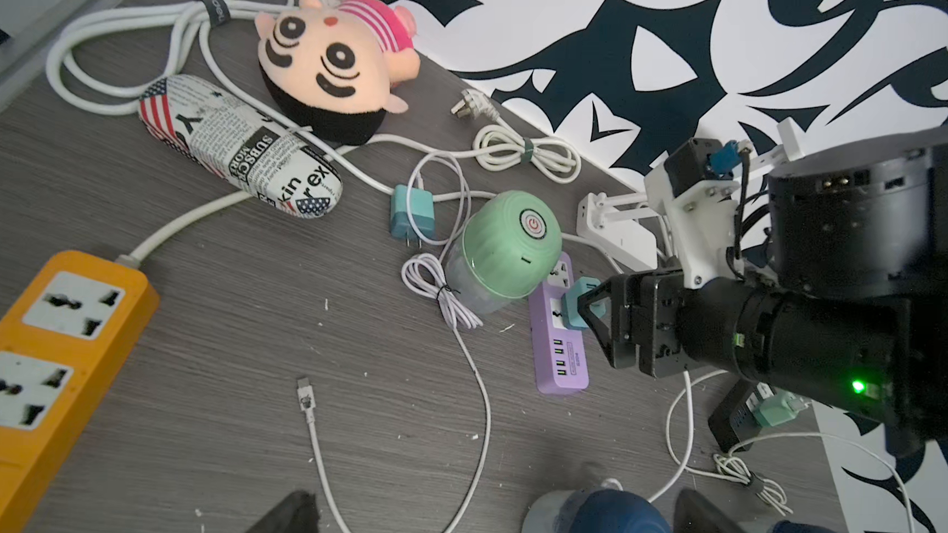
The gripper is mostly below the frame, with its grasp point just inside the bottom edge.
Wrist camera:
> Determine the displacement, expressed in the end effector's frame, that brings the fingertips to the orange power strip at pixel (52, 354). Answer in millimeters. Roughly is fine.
left: 247, down: 30 and forward: 113
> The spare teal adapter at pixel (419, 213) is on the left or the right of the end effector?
left
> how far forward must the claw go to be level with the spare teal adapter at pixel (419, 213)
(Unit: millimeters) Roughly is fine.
312
